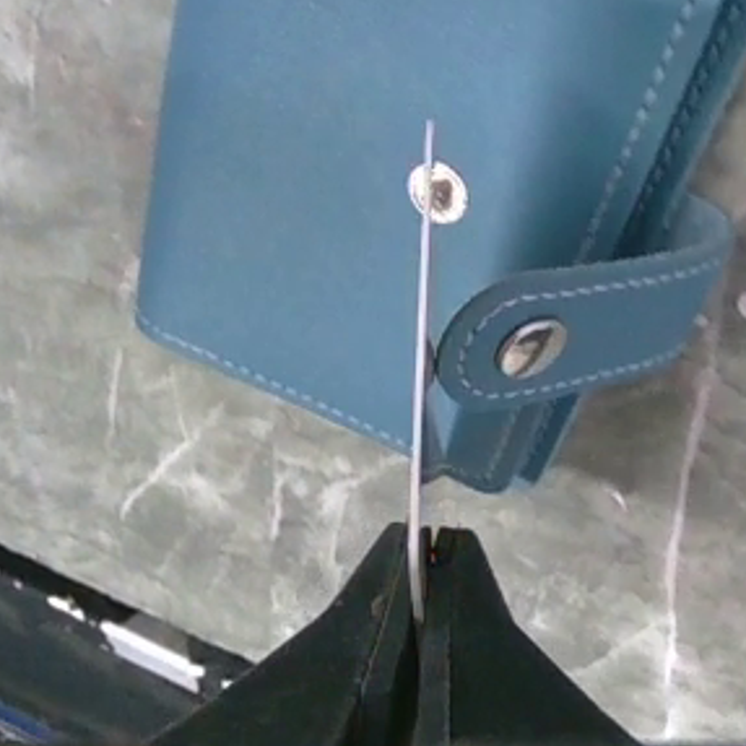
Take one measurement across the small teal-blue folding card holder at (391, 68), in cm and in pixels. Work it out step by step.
Actual size ≈ 8.0 cm
Edge pixels: (167, 56), (690, 182)
Apparent size = √((690 - 167)² + (182 - 56)²) = 538 px
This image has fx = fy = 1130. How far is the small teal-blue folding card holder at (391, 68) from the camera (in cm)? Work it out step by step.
Distance = focal length · actual size / apparent size = 1130 · 8.0 / 538 = 16.8 cm
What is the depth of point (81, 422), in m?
0.25
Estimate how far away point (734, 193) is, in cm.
16.0
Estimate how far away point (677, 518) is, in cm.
19.5
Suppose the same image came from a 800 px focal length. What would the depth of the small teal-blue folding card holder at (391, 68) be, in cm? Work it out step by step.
Distance = focal length · actual size / apparent size = 800 · 8.0 / 538 = 11.9 cm
